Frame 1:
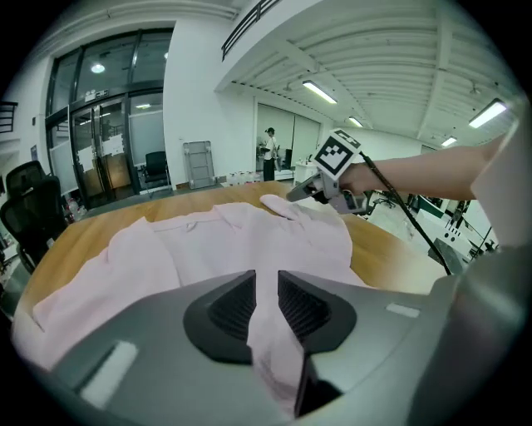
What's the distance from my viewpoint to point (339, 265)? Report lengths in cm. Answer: I'd estimate 18 centimeters.
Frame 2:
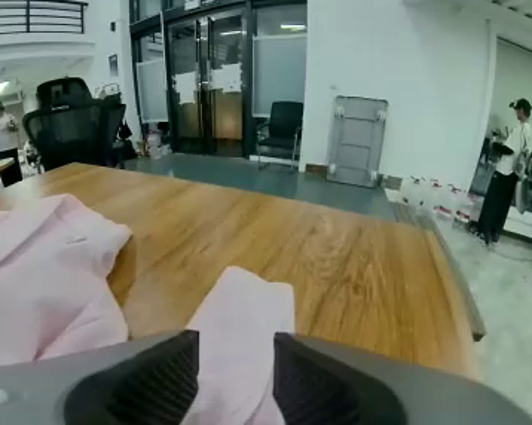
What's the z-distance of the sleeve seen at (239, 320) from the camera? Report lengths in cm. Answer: Maybe 17 centimeters.
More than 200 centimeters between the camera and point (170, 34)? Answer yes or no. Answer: Yes
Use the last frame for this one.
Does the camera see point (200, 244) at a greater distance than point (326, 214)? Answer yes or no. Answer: No
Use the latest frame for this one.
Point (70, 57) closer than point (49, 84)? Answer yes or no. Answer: No
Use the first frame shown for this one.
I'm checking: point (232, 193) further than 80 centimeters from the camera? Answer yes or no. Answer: No
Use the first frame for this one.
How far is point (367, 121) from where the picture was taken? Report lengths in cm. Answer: It's 318 centimeters away.
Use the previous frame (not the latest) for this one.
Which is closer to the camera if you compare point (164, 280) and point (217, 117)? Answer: The closer one is point (164, 280).
